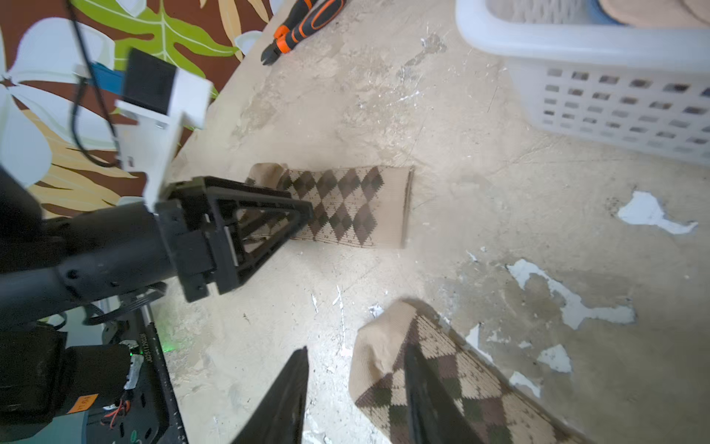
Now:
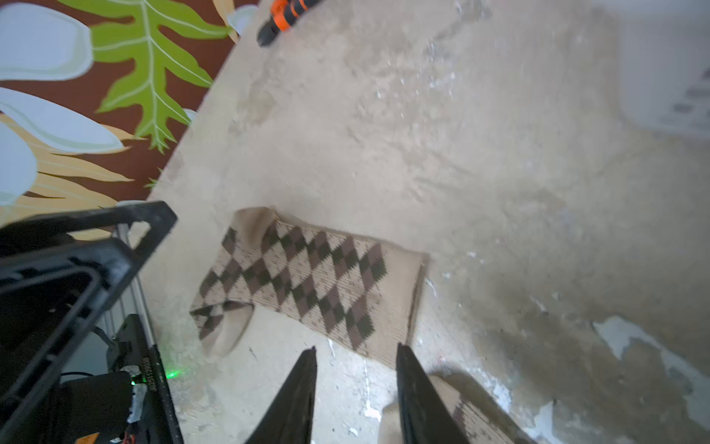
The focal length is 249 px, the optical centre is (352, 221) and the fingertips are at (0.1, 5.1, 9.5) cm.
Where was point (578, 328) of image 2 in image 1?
[497, 270]
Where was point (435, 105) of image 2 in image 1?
[403, 114]
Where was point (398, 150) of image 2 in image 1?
[374, 148]
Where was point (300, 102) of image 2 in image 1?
[297, 110]
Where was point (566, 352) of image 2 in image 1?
[488, 287]
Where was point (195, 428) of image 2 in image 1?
[189, 390]
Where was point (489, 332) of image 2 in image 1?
[436, 279]
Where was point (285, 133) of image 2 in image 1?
[282, 136]
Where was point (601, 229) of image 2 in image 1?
[514, 200]
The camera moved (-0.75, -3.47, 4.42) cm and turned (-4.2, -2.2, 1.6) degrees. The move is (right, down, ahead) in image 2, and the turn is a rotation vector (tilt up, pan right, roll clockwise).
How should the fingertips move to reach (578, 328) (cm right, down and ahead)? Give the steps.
In image 1: (497, 270)
Lens distortion: small
Without the rotation = (497, 270) rotated by (4.2, 2.2, -1.6) degrees = (509, 248)
Shift in y = 248 - 328 = -80 px
Pixels from centre = 248 - 221 = 27 px
Depth = (focal length * move down - pixels from centre * move ahead) / shift = (249 * (-3.47) - 27 * 4.42) / (-80) = (-864.03 - 119.34) / (-80) = -983.37 / (-80) = 12.3 cm
Right of the camera ≈ 11.2 cm
Down from the camera ≈ 4.9 cm
Offset = (right, down, depth) - fingertips = (11.2, 4.9, 12.3) - (0.1, 5.1, 9.5) = (11.1, -0.2, 2.8) cm
Would the fingertips close on that exact spot? no
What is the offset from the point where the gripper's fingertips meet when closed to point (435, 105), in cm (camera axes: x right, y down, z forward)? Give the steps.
In image 1: (403, 114)
Lens distortion: small
Without the rotation = (403, 114) rotated by (4.2, 2.2, -1.6) degrees = (412, 89)
Shift in x = 412 - 435 = -23 px
Pixels from centre = 412 - 352 = 60 px
Depth = (focal length * move right - pixels from centre * move ahead) / shift = (249 * (-0.75) - 60 * 4.42) / (-23) = (-186.75 - 265.2) / (-23) = -451.95 / (-23) = 19.6 cm
Right of the camera ≈ 6.5 cm
Down from the camera ≈ -8.5 cm
Offset = (right, down, depth) - fingertips = (6.5, -8.5, 19.6) - (0.1, 5.1, 9.5) = (6.4, -13.6, 10.1) cm
Would the fingertips close on that exact spot? no
